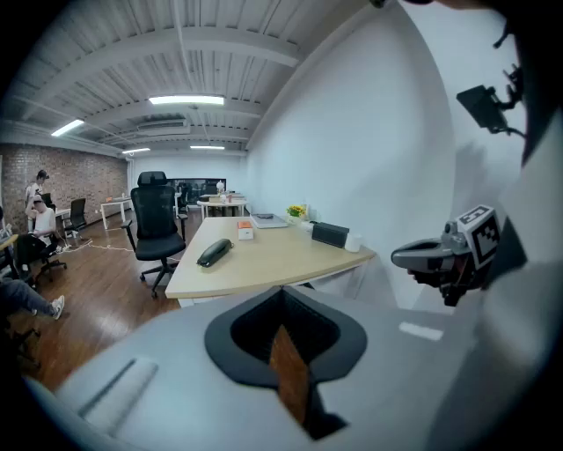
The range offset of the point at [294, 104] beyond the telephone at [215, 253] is 0.95 metres.
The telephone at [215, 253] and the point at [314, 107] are 1.57 metres apart.
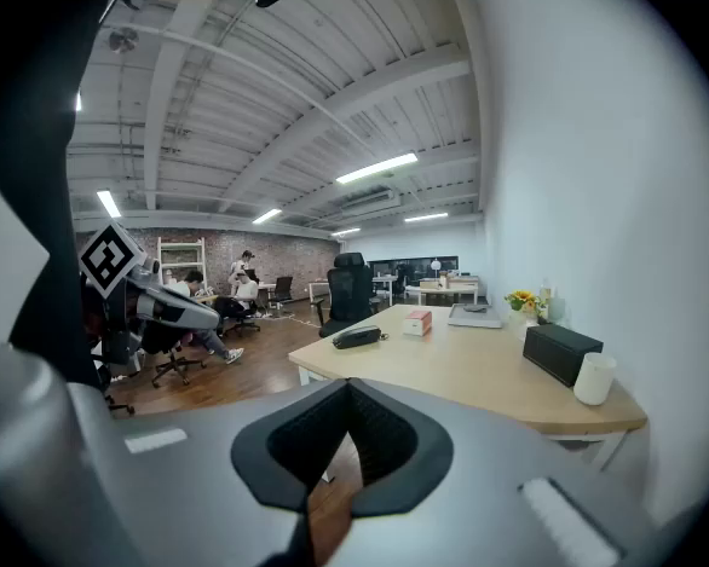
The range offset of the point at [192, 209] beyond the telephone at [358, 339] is 2.92 metres.
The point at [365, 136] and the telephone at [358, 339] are 2.83 metres apart.
